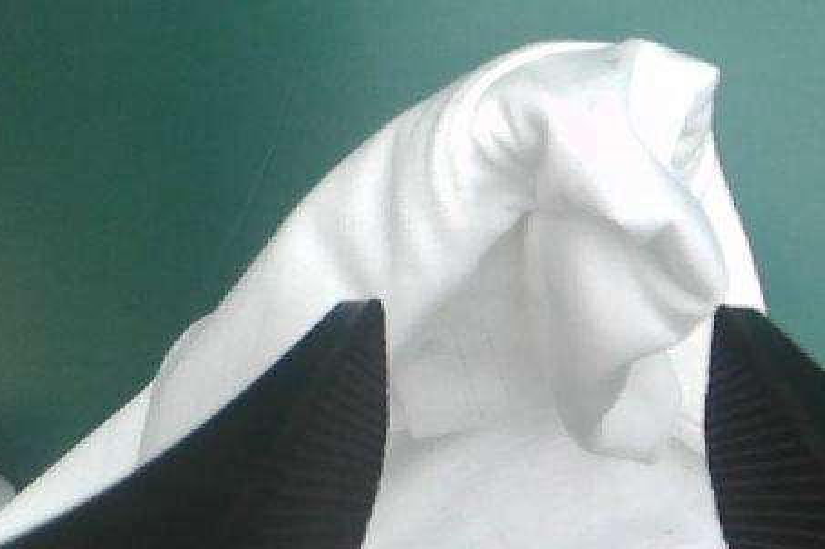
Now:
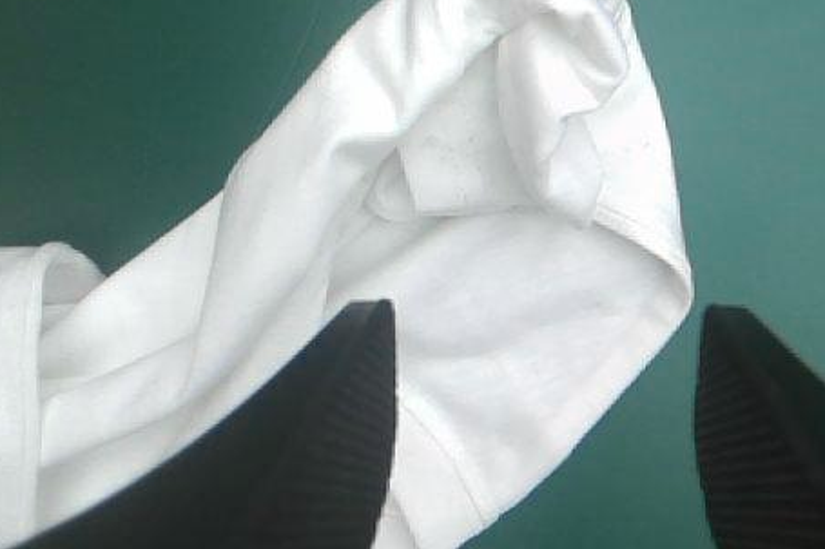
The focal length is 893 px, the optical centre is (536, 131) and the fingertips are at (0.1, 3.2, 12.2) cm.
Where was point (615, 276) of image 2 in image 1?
[694, 494]
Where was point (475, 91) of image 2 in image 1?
[495, 279]
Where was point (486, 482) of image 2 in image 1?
out of view
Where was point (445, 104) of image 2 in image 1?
[449, 300]
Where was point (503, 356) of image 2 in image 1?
out of view
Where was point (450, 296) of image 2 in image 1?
[464, 529]
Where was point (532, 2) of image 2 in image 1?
[578, 201]
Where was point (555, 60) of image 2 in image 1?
[614, 272]
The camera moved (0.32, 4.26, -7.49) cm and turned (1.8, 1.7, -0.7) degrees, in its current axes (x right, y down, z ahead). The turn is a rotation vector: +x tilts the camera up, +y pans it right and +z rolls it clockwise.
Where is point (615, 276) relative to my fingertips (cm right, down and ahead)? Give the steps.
Same point in image 1: (694, 494)
Lens distortion: small
Without the rotation = (694, 494) rotated by (-1.8, -1.7, 0.7) degrees = (664, 527)
Parallax in y = 527 − 276 = 251 px
Pixels from centre = 527 − 131 = 396 px
Depth = (focal length × move down − pixels from centre × move ahead) / parallax = (893 × 4.26 − 396 × (-7.49)) / 251 = (3804.18 − (-2966.04)) / 251 = 6770.22 / 251 = 27.0 cm
Right of the camera = (x − centre x) × depth / focal length = (615 − 536) × 27.0 / 893 = 2.4 cm
Down from the camera = (y − centre y) × depth / focal length = (276 − 131) × 27.0 / 893 = 4.4 cm
Offset = (right, down, depth) − fingertips = (2.4, 4.4, 27.0) − (0.1, 3.2, 12.2) = (2.3, 1.2, 14.8) cm
Is that point where the fingertips would close? no
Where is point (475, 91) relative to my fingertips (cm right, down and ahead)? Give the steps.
Same point in image 1: (495, 279)
Lens distortion: small
Without the rotation = (495, 279) rotated by (-1.8, -1.7, 0.7) degrees = (466, 308)
Parallax in y = 308 − 91 = 217 px
Pixels from centre = 308 − 131 = 177 px
Depth = (focal length × move down − pixels from centre × move ahead) / parallax = (893 × 4.26 − 177 × (-7.49)) / 217 = (3804.18 − (-1325.73)) / 217 = 5129.91 / 217 = 23.6 cm
Right of the camera = (x − centre x) × depth / focal length = (475 − 536) × 23.6 / 893 = -1.6 cm
Down from the camera = (y − centre y) × depth / focal length = (91 − 131) × 23.6 / 893 = -1.1 cm
Offset = (right, down, depth) − fingertips = (-1.6, -1.1, 23.6) − (0.1, 3.2, 12.2) = (-1.7, -4.3, 11.4) cm
Is that point where the fingertips would close? no
